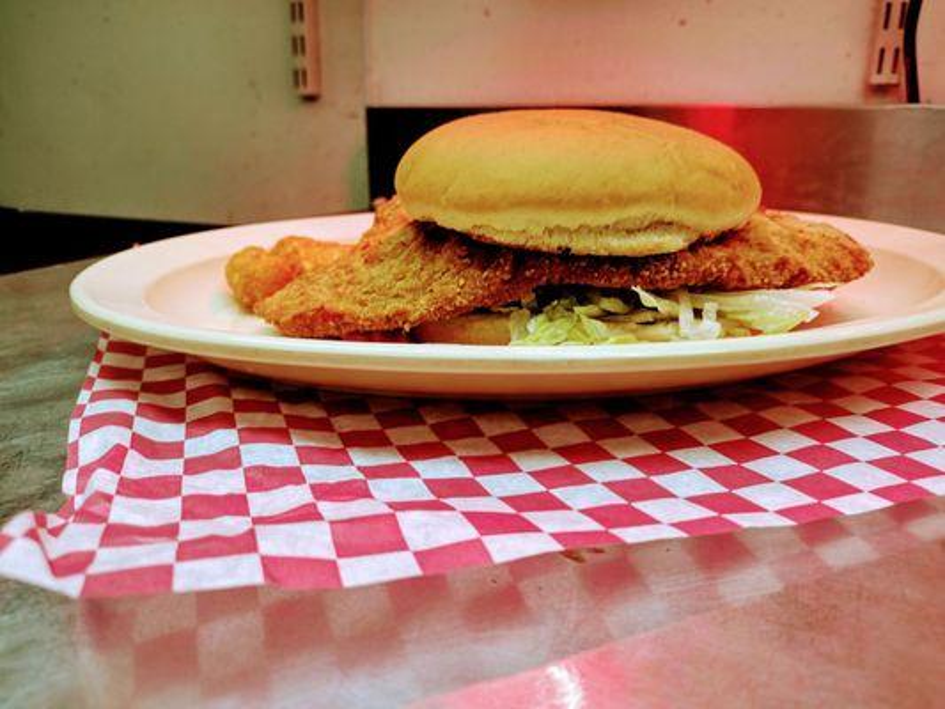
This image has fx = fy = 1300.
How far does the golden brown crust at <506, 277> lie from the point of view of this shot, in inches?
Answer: Approx. 14.6 in
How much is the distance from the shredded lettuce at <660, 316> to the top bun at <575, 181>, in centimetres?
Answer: Approx. 5.2 cm
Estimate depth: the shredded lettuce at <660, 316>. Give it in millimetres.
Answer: Approx. 388 mm
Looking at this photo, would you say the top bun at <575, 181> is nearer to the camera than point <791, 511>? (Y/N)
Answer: N
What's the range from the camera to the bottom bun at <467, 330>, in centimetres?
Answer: Approx. 38.4 cm
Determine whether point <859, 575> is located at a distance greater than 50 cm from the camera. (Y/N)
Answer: N
